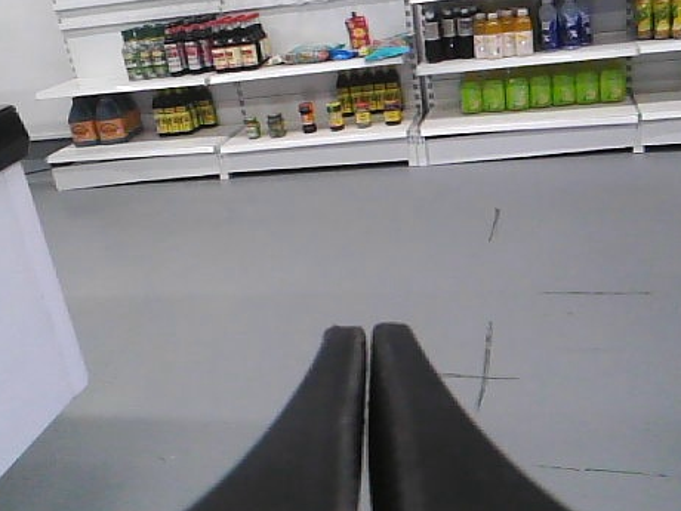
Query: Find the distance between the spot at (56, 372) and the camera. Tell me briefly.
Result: 1.27 meters.
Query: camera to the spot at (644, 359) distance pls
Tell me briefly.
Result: About 1.68 meters.
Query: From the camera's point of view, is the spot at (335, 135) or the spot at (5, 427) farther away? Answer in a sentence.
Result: The spot at (335, 135), it's more distant.
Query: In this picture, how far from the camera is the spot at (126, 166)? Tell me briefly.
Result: Estimated at 3.49 meters.
